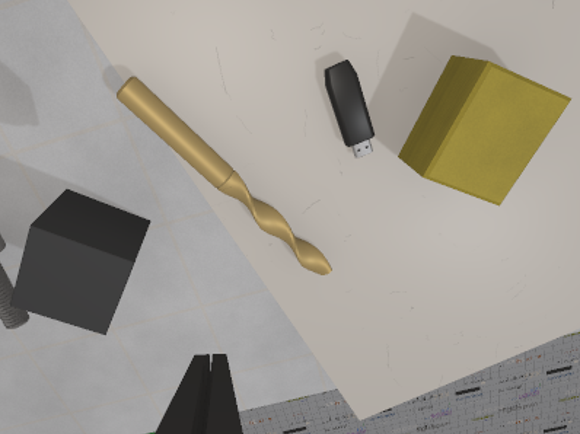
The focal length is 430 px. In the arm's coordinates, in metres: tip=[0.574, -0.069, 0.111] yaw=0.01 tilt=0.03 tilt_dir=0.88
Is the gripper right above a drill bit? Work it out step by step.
Drill bit: at (214, 168)
Where the gripper would land: (221, 214)
Gap right in the image ≈ -0.002 m
Gap up in the image ≈ 0.027 m
Image right, in the arm's axes = (cos(yaw), sin(yaw)) = (cos(0.01), sin(0.01)) = (1.000, 0.010)
Image up, in the arm's axes = (-sin(yaw), cos(yaw)) = (-0.010, 1.000)
Move = gap right × image right + gap up × image up = -0.002 × (1.000, 0.010) + 0.027 × (-0.010, 1.000) = (-0.002, 0.027) m
Target = tip + move = (0.574, -0.069) + (-0.002, 0.027) = (0.572, -0.042) m
Length of the move = √((-0.002)² + 0.027²) = 0.027 m
Lined up (within 0.02 m)? 0.027 ≥ 0.02, so no
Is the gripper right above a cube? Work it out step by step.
Cube: at (79, 261)
Where the gripper would land: (221, 214)
Gap right in the image ≈ -0.055 m
Gap up in the image ≈ 0.000 m
Image right, in the arm's axes = (cos(yaw), sin(yaw)) = (cos(0.01), sin(0.01)) = (1.000, 0.010)
Image up, in the arm's axes = (-sin(yaw), cos(yaw)) = (-0.010, 1.000)
Move = gap right × image right + gap up × image up = -0.055 × (1.000, 0.010) + 0.000 × (-0.010, 1.000) = (-0.055, -0.001) m
Target = tip + move = (0.574, -0.069) + (-0.055, -0.001) = (0.519, -0.070) m
Length of the move = √((-0.055)² + (-0.001)²) = 0.055 m
Lined up (within 0.02 m)? 0.055 ≥ 0.02, so no
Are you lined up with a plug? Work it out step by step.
Plug: at (350, 107)
Where the gripper would land: (221, 214)
Gap right in the image ≈ 0.056 m
Gap up in the image ≈ 0.050 m
Image right, in the arm's axes = (cos(yaw), sin(yaw)) = (cos(0.01), sin(0.01)) = (1.000, 0.010)
Image up, in the arm's axes = (-sin(yaw), cos(yaw)) = (-0.010, 1.000)
Move = gap right × image right + gap up × image up = 0.056 × (1.000, 0.010) + 0.050 × (-0.010, 1.000) = (0.056, 0.051) m
Target = tip + move = (0.574, -0.069) + (0.056, 0.051) = (0.630, -0.018) m
Length of the move = √(0.056² + 0.051²) = 0.076 m
Lined up (within 0.02 m)? 0.076 ≥ 0.02, so no
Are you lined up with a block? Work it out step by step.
Block: at (481, 128)
Where the gripper would land: (221, 214)
Gap right in the image ≈ 0.099 m
Gap up in the image ≈ 0.046 m
Image right, in the arm's axes = (cos(yaw), sin(yaw)) = (cos(0.01), sin(0.01)) = (1.000, 0.010)
Image up, in the arm's axes = (-sin(yaw), cos(yaw)) = (-0.010, 1.000)
Move = gap right × image right + gap up × image up = 0.099 × (1.000, 0.010) + 0.046 × (-0.010, 1.000) = (0.099, 0.047) m
Target = tip + move = (0.574, -0.069) + (0.099, 0.047) = (0.673, -0.022) m
Length of the move = √(0.099² + 0.047²) = 0.110 m
Lined up (within 0.02 m)? 0.110 ≥ 0.02, so no
